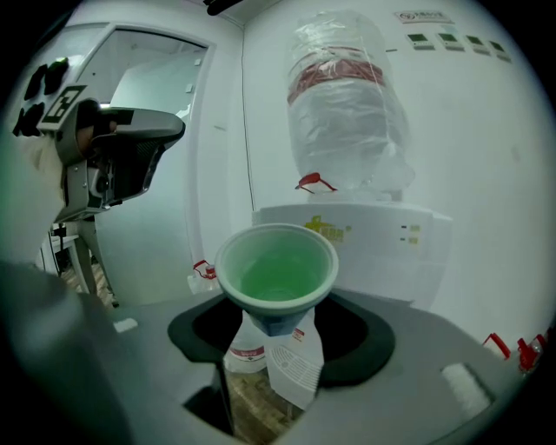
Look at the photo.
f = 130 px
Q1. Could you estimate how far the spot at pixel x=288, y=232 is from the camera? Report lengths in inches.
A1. Roughly 3.7 in.

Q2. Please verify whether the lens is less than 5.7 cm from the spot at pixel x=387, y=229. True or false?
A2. False.

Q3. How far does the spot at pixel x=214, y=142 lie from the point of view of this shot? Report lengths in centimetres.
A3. Roughly 77.6 cm.

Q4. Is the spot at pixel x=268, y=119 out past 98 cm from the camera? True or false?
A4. False.

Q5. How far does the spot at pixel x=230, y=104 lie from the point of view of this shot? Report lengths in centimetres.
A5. Roughly 78.5 cm.

